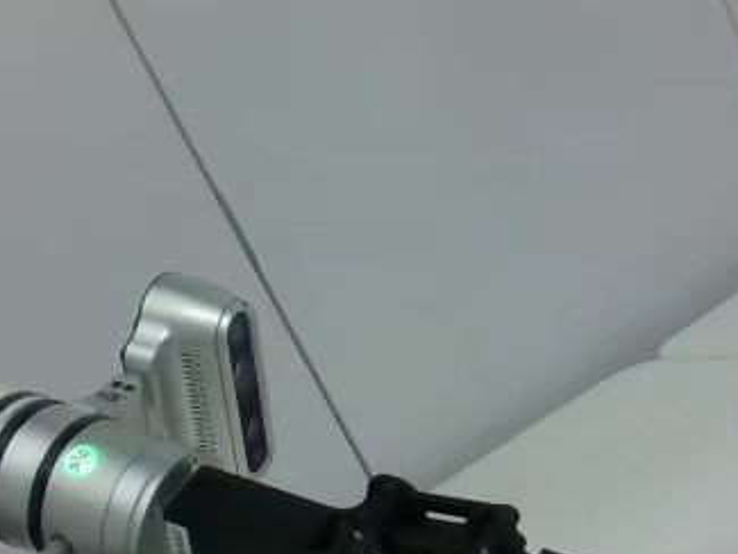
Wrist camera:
[INFO] the pale wall at pixel (x=473, y=91) distance from lens (millimeters): 925
[INFO] distant one of pixel (x=646, y=253), pixel (x=5, y=412): pixel (x=646, y=253)
[INFO] pixel (x=139, y=166) observed depth (millimeters): 841
[INFO] est. distance pixel (x=646, y=253) to the pale wall at pixel (x=473, y=91) (millimeters): 166
